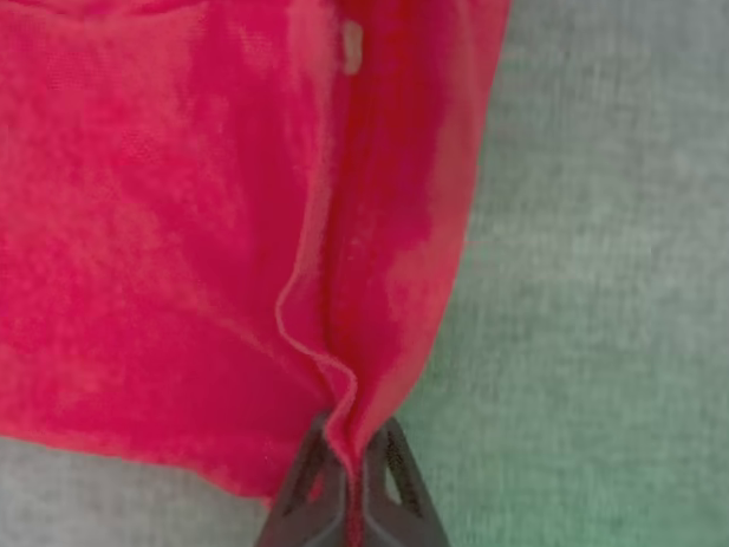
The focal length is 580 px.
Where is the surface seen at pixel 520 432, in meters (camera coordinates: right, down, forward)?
(0.027, 0.027, 0.098)

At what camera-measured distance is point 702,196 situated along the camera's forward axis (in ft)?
0.335

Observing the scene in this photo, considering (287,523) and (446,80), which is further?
(446,80)

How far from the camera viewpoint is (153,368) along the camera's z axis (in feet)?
0.317

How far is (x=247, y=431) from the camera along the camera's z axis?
0.095 meters

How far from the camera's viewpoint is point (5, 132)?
0.101m

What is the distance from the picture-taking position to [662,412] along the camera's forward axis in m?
0.097

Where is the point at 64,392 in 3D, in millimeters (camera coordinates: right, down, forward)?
(-52, 20, 97)

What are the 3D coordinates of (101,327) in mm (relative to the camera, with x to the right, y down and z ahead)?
(-45, 9, 98)

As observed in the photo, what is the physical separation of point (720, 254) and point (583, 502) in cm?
4.8

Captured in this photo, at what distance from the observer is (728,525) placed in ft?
0.310

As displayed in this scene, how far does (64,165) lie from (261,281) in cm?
3.9

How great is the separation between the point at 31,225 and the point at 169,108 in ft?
0.102

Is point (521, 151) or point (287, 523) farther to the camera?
point (521, 151)

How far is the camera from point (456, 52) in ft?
0.315

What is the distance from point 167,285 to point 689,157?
3.55 inches

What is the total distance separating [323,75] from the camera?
0.094 meters

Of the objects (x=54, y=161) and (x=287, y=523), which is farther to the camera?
(x=54, y=161)

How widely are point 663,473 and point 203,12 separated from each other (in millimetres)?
108

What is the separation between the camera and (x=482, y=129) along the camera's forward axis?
10.4 centimetres

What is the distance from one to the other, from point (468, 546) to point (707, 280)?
0.061 metres
